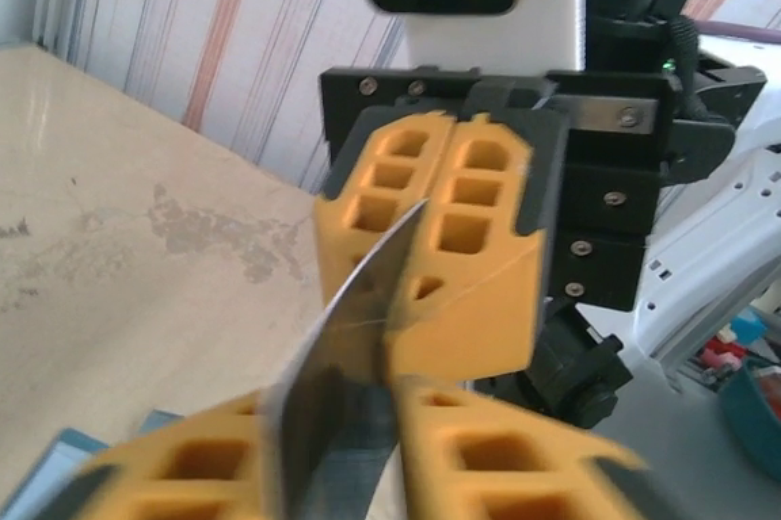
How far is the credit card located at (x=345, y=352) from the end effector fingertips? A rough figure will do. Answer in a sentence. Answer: Measured from the fingertips, the credit card located at (x=345, y=352) is 1 cm away.
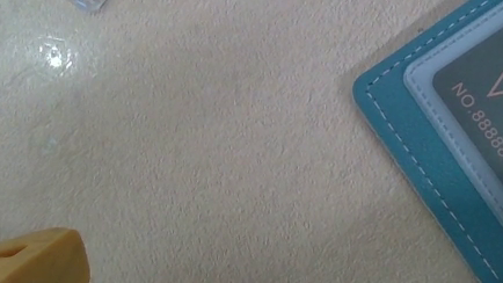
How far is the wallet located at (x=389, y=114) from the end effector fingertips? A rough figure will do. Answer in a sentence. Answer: Measured from the fingertips, the wallet located at (x=389, y=114) is 3 cm away.
